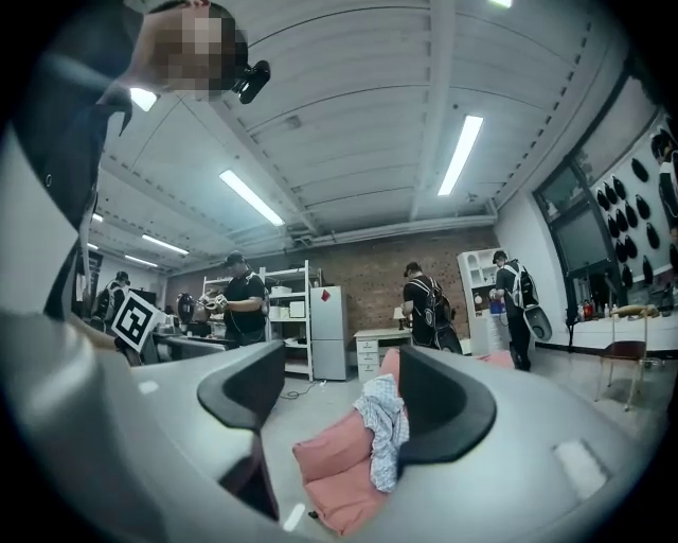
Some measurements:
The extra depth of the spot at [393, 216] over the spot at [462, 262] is 0.55 meters.
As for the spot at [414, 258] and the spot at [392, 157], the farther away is the spot at [414, 258].
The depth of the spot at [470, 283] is 2.27 meters.
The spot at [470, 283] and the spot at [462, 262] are 0.42 meters apart.
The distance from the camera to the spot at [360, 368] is 2.12 meters.
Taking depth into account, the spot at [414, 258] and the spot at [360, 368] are 2.13 meters apart.
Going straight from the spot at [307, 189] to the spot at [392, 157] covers 1.26 meters.
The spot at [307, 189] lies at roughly 2.20 meters from the camera.
